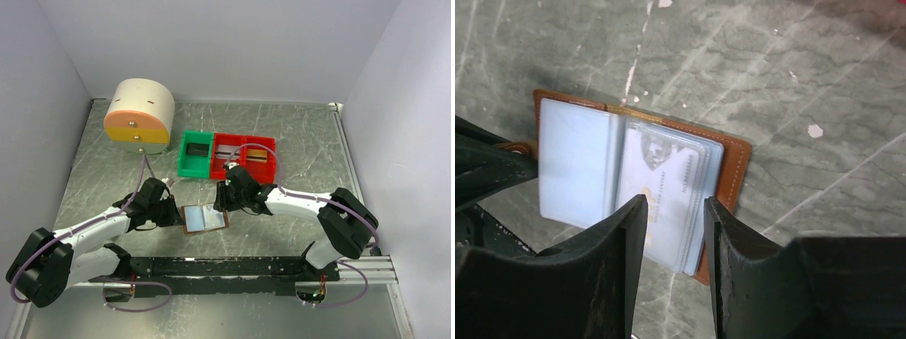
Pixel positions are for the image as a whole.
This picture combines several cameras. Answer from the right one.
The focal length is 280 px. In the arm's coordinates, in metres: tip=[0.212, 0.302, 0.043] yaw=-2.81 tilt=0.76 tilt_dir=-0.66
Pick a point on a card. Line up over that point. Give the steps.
Card: pixel (659, 185)
Where the gripper would land: (698, 186)
Error right in the image ~ -0.027 m
Error up in the image ~ -0.004 m
Image right, in the arm's axes = (cos(yaw), sin(yaw)) = (cos(-2.81), sin(-2.81)) = (-0.946, -0.326)
Image up, in the arm's axes = (-sin(yaw), cos(yaw)) = (0.326, -0.946)
Move = error right * image right + error up * image up = -0.027 * (-0.946, -0.326) + (-0.004) * (0.326, -0.946) = (0.024, 0.013) m
Target = tip + move = (0.212, 0.302) + (0.024, 0.013) = (0.236, 0.315) m
Distance to move = sqrt(0.024**2 + 0.013**2) = 0.027 m
Already lined up (within 0.02 m)? 0.027 >= 0.02, so no
